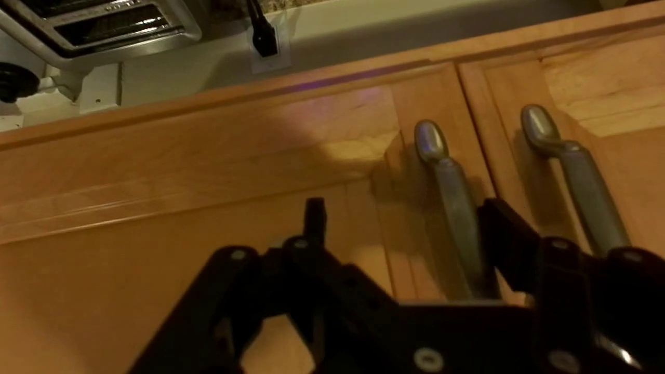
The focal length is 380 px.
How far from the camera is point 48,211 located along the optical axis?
212 millimetres

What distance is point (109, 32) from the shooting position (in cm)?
54.9

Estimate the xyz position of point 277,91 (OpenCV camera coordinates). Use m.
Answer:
(-0.033, -0.055, 0.217)

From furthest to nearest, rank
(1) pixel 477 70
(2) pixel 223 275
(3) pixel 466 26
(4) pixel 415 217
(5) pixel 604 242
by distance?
(3) pixel 466 26
(1) pixel 477 70
(4) pixel 415 217
(5) pixel 604 242
(2) pixel 223 275

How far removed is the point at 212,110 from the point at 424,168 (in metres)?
0.12

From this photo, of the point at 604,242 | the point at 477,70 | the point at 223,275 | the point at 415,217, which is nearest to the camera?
the point at 223,275

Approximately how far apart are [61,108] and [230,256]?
0.71 metres

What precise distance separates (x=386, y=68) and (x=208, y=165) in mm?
112

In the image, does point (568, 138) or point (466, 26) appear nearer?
point (568, 138)

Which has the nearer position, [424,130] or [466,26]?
[424,130]

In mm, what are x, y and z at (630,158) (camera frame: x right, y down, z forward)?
(143, -14, 184)

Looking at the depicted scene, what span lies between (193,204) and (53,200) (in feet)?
0.27

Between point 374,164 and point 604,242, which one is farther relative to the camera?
point 374,164

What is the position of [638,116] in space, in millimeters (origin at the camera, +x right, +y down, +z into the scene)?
(149, -35, 188)

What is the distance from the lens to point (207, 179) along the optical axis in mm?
205

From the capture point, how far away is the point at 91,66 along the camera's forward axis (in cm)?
58.6

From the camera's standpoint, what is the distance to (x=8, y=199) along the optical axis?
0.22 m

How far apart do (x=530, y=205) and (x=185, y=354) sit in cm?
16.1

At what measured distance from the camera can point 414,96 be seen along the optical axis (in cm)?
20.5

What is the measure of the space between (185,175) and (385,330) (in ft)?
0.54

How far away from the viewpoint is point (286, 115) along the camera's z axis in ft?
0.69

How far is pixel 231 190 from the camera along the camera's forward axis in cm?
20.2

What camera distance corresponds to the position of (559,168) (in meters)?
0.18
